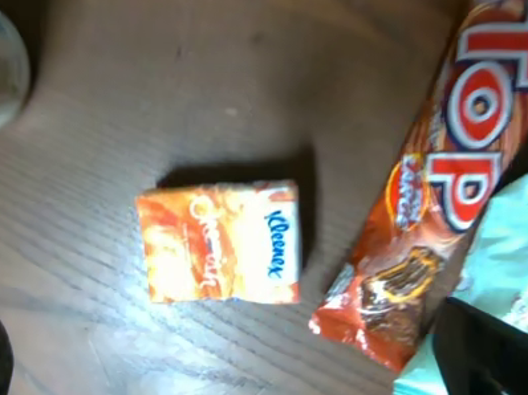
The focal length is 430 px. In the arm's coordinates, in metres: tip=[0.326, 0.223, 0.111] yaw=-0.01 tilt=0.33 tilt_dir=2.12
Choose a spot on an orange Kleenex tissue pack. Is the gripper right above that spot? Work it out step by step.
Orange Kleenex tissue pack: at (220, 228)
Spot straight below the gripper: (248, 241)
Gap right in the image ~ -0.012 m
Gap up in the image ~ 0.004 m
Image right, in the arm's axes = (cos(yaw), sin(yaw)) = (cos(-0.01), sin(-0.01)) = (1.000, -0.010)
Image up, in the arm's axes = (-sin(yaw), cos(yaw)) = (0.010, 1.000)
Move = gap right * image right + gap up * image up = -0.012 * (1.000, -0.010) + 0.004 * (0.010, 1.000) = (-0.012, 0.004) m
Goal = tip + move = (0.326, 0.223) + (-0.012, 0.004) = (0.314, 0.227) m
Distance to move = sqrt((-0.012)**2 + 0.004**2) = 0.013 m
Lined up (within 0.02 m)? 0.013 < 0.02, so yes
